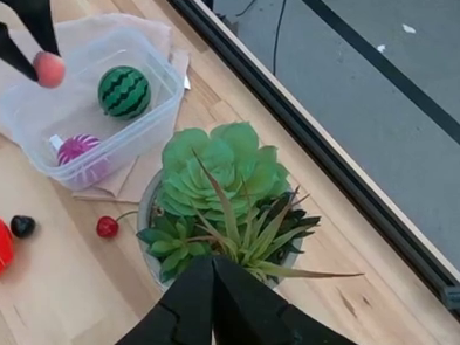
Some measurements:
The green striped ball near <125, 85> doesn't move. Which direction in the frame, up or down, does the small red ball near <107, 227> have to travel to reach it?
Up.
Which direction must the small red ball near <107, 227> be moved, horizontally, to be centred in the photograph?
Right.
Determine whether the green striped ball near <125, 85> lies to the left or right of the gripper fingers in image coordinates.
Left.
